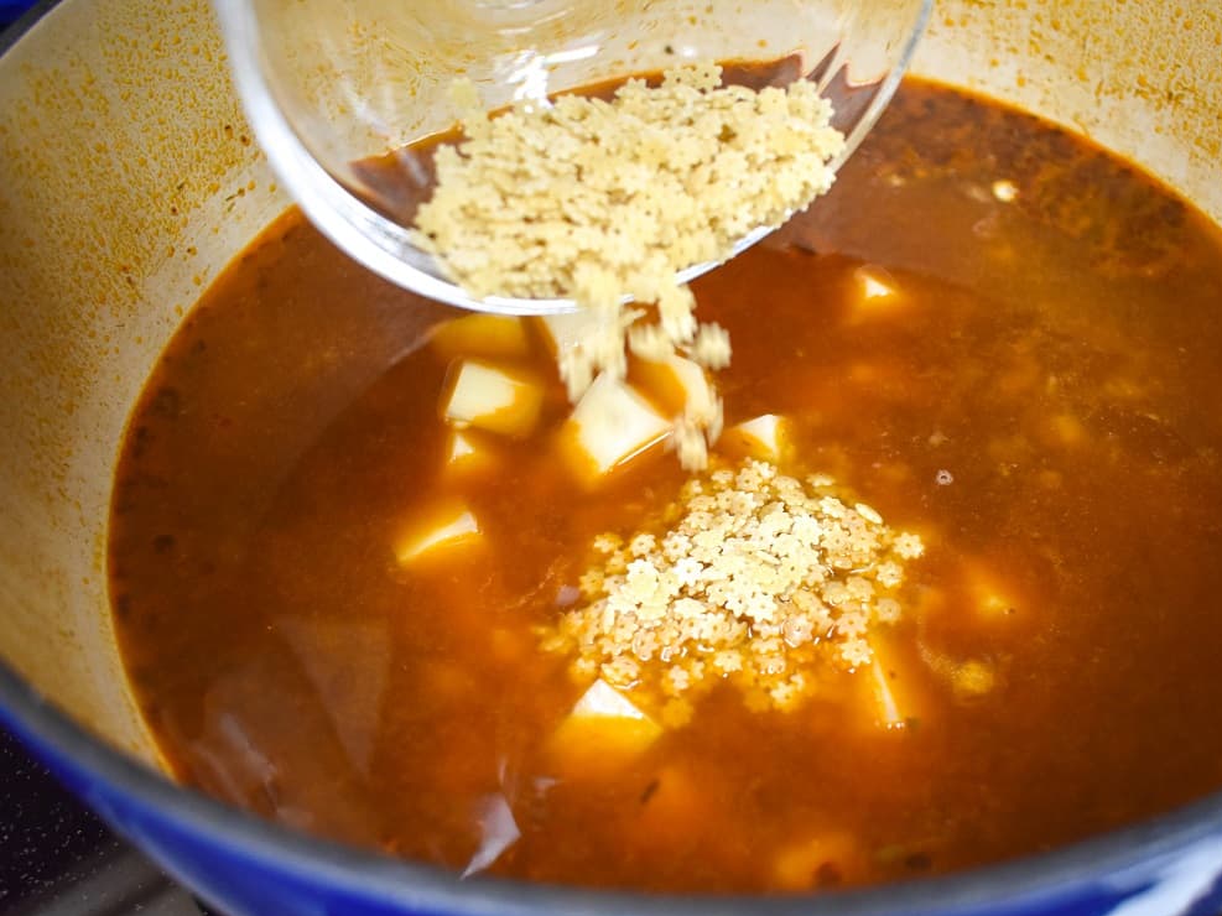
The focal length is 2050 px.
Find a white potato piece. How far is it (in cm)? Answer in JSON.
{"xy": [601, 732], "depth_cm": 36.5}
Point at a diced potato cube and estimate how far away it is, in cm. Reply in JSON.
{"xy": [609, 430], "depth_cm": 40.9}
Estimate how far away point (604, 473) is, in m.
0.407
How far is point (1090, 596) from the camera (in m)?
0.387
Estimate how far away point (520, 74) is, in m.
0.436
